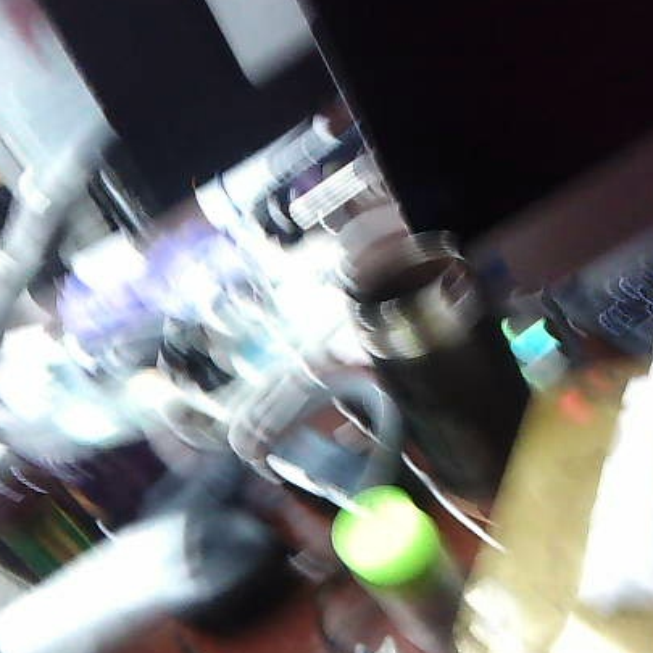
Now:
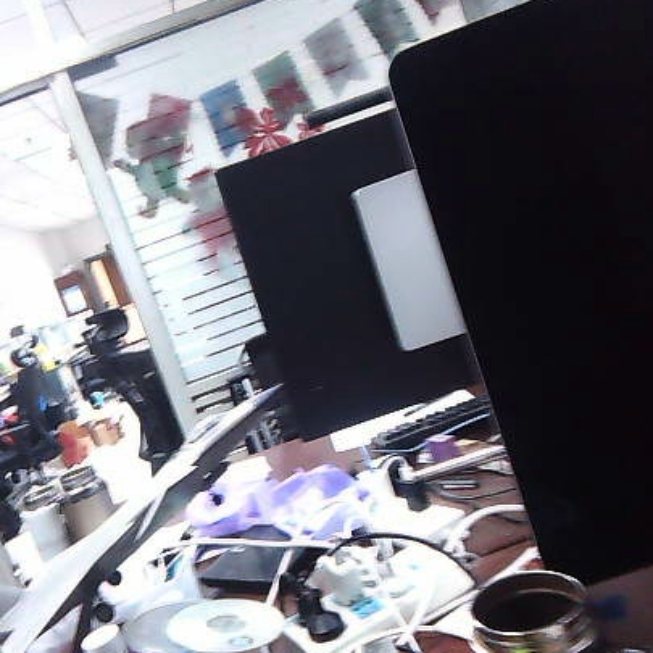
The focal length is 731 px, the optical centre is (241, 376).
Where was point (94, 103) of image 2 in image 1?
out of view
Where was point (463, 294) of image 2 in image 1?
out of view
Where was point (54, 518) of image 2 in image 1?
out of view
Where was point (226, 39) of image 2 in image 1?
out of view
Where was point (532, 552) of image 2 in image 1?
hidden
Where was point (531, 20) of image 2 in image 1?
out of view
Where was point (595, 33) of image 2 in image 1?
out of view
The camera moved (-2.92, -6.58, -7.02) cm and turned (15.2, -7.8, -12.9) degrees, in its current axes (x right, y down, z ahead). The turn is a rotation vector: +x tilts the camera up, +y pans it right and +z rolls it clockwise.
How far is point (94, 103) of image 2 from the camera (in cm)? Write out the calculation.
In image 1: out of view, so can't triangulate
Estimated depth ≈ 291.9 cm
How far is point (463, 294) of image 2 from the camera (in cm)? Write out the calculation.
In image 1: out of view, so can't triangulate
Estimated depth ≈ 48.7 cm
